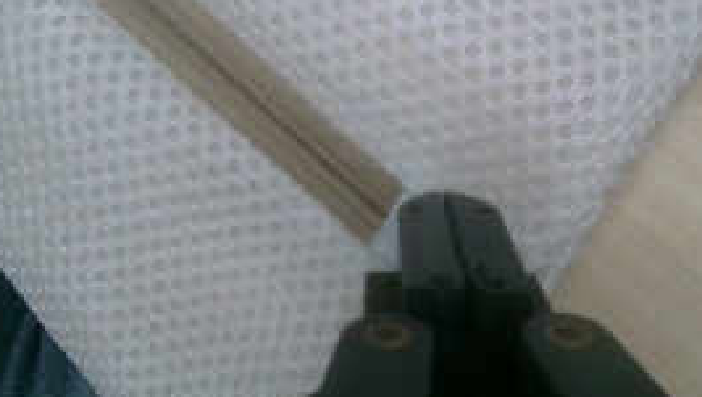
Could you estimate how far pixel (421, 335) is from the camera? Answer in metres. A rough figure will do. roughly 0.06 metres
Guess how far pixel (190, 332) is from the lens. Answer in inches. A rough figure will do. roughly 4 inches
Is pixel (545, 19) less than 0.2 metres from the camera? yes
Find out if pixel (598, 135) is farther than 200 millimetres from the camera no
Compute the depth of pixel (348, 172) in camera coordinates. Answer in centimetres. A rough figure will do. roughly 10 centimetres
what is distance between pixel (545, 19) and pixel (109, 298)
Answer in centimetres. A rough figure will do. roughly 9 centimetres
